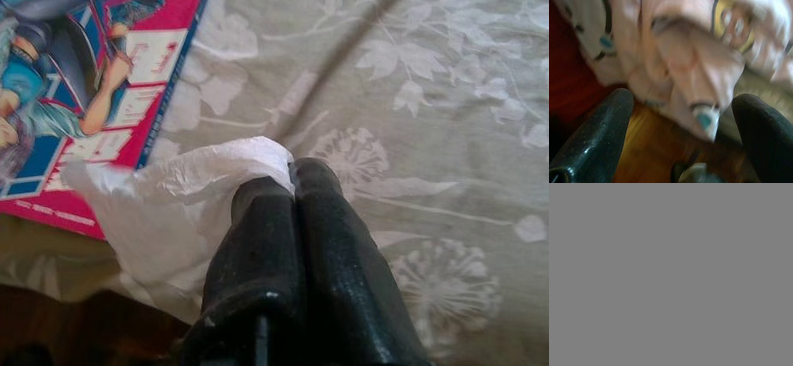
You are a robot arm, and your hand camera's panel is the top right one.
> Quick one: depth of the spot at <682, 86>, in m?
0.219 m
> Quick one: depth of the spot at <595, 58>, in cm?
35.0 cm
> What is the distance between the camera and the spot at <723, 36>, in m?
0.170 m
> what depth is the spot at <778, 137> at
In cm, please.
6.1 cm
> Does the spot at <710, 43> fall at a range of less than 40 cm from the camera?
Yes
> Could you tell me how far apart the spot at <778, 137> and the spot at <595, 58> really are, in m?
0.374 m
